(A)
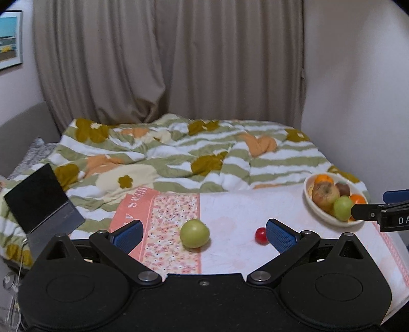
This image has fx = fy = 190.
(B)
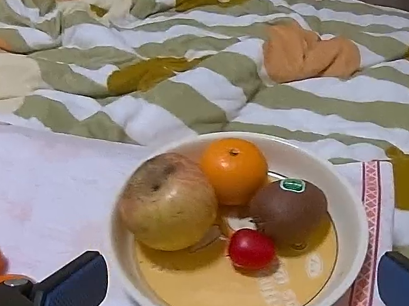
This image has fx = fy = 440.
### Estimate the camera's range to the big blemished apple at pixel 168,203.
about 29.5 cm

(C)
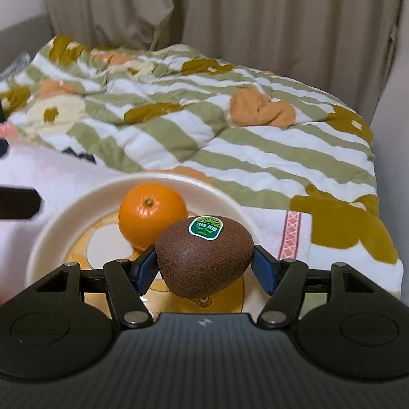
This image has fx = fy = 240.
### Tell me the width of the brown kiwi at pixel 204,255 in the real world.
about 5.5 cm

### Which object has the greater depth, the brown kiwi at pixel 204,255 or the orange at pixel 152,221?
the orange

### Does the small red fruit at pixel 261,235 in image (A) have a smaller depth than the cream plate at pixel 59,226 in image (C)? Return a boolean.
false

